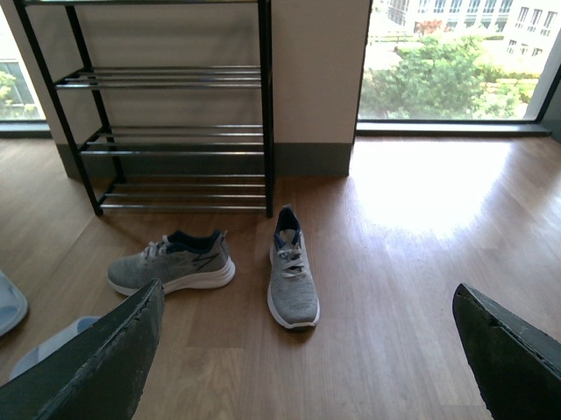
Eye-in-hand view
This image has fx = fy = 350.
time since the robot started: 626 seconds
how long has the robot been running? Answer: 626 seconds
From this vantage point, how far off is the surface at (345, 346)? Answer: 65.7 cm
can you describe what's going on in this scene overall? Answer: it's a room with a brown floor, and a pair of grey sneakers is sitting in front of an empty black metal rack. some pale footwear is partly visible at the left edge, and two dark gripper fingers poke in from the bottom corners. big windows at the back show greenery and buildings outside.
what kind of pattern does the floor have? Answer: it has a brown wood grain look with plank lines.
